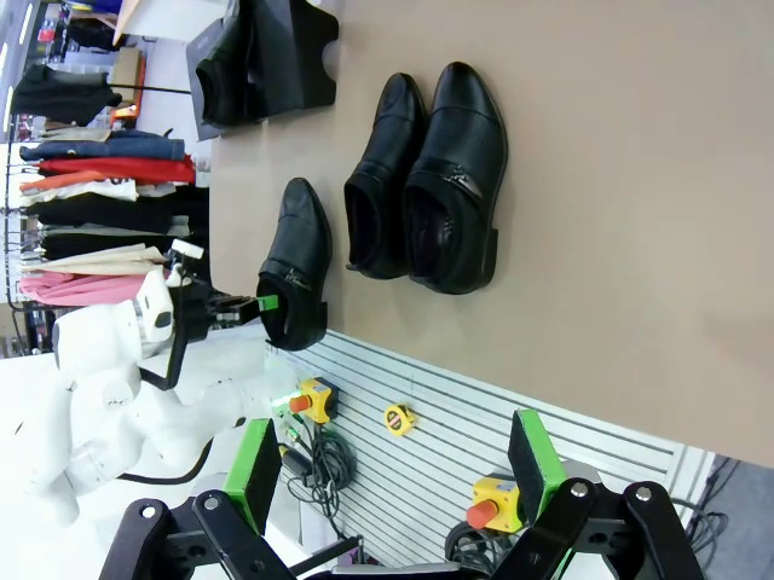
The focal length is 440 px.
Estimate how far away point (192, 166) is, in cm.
181.0
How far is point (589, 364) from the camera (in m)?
0.425
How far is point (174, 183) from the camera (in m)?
1.782
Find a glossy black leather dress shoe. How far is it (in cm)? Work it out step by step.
Location: (294, 271)
Edge pixels: (289, 350), (301, 178)
Size in the image = sqrt((301 - 289)^2 + (350 - 178)^2) = 172 px
True size ≈ 27.9 cm
Distance = focal length * true size / size in the image = 440 * 27.9 / 172 = 71.4 cm
